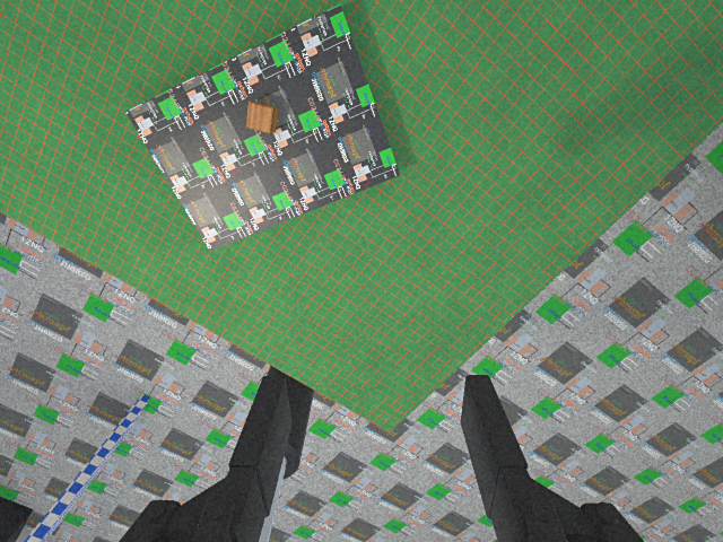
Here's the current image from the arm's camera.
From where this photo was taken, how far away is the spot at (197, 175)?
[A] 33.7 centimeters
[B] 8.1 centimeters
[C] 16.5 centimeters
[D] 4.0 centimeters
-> [A]
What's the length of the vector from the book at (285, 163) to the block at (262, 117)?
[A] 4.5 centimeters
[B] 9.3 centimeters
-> [A]
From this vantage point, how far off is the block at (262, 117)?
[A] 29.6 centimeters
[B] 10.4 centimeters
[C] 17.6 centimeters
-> [A]
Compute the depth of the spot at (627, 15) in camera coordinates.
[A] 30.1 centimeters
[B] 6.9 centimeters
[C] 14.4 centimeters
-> [A]
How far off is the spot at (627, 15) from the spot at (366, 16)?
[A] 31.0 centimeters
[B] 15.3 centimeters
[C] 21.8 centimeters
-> [C]
